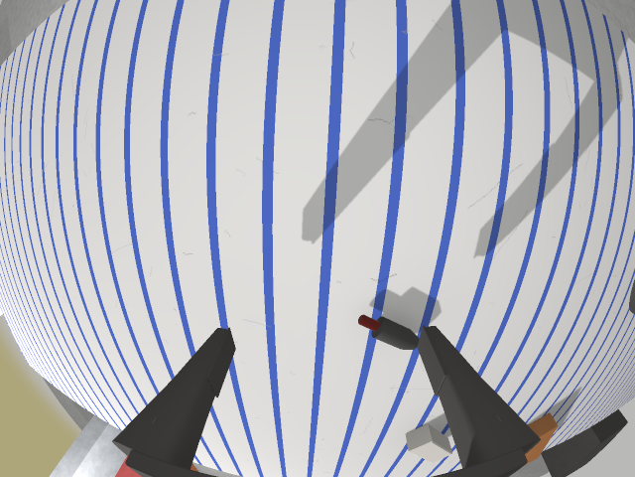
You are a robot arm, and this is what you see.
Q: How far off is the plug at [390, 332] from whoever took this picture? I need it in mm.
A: 120 millimetres.
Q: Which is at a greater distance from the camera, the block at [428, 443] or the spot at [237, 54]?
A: The block at [428, 443].
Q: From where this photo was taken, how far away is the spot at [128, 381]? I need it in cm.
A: 17.9 centimetres.
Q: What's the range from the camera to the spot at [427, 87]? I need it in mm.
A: 95 millimetres.
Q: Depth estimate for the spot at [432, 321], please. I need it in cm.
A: 12.9 centimetres.
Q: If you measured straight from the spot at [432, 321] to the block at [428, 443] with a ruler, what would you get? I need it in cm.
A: 11.3 centimetres.
